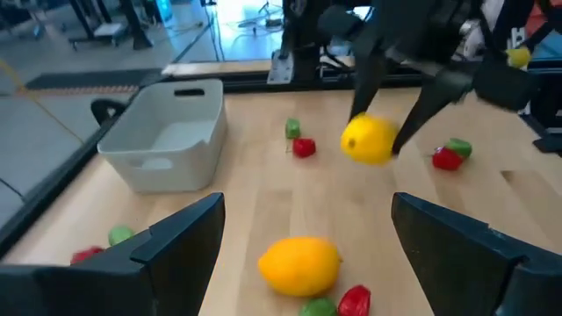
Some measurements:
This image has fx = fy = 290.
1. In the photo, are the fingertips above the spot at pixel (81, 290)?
yes
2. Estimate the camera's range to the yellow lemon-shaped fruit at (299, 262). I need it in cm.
25.4 centimetres
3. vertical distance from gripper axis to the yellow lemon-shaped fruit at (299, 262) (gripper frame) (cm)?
11.6 centimetres down
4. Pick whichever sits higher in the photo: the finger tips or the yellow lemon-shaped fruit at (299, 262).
the finger tips
